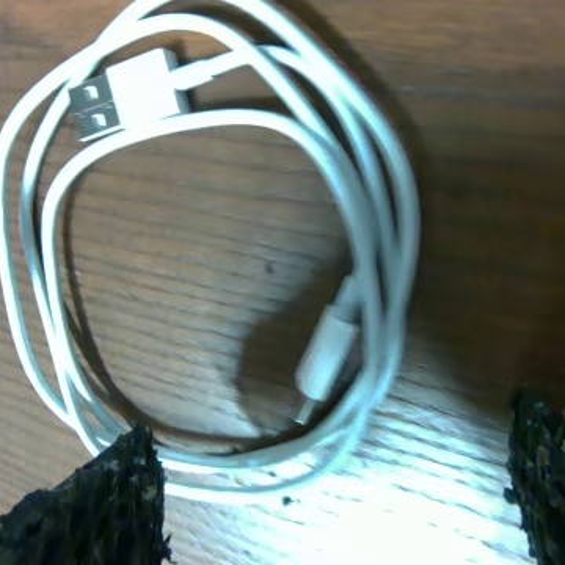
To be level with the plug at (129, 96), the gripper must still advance 1.8 in.
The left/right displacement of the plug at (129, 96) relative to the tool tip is 1.7 in to the left.
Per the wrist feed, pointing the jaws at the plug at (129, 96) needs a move up.
